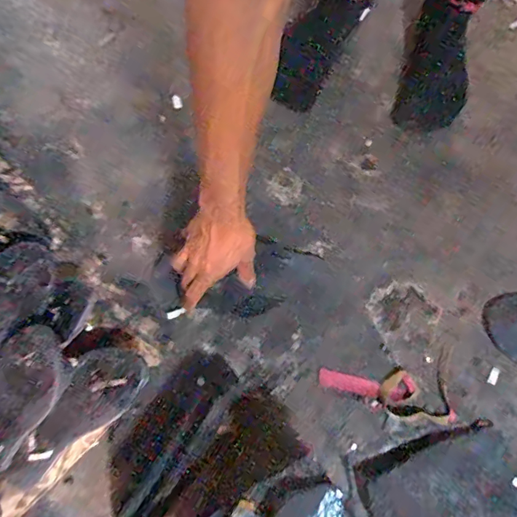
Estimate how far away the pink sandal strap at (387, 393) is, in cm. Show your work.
Edge pixels: (322, 368), (449, 423)
True span ≈ 20.6 cm
Span in the image = √((449 - 322)² + (423 - 368)²) = 138 px
Focal length ≈ 450 px
Distance = focal length · true span / span in the image = 450 · 20.6 / 138 = 67.2 cm
